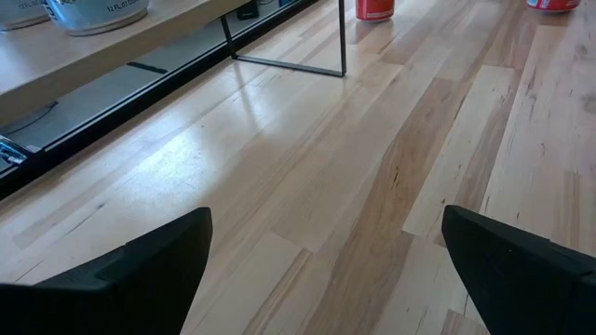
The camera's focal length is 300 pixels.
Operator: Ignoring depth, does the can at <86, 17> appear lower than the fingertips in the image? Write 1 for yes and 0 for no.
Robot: 0.
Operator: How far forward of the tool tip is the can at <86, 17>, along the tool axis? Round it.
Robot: Looking down the gripper's axis, the fingertips are behind the can at <86, 17> by 0.09m.
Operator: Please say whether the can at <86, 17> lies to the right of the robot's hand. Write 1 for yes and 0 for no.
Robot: 0
